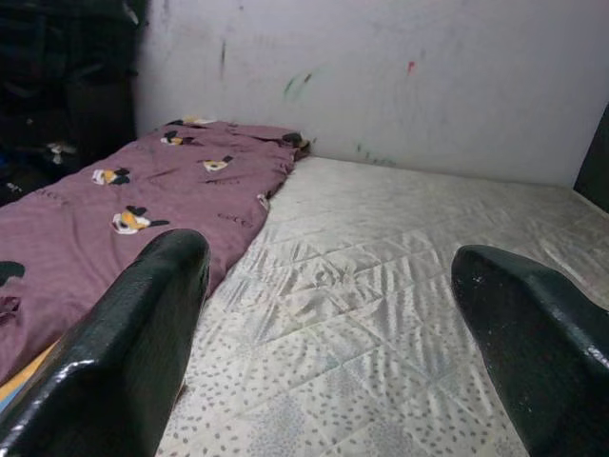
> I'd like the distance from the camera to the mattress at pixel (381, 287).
32 inches
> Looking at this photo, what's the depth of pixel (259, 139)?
59 inches
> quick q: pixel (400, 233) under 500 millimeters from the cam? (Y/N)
N
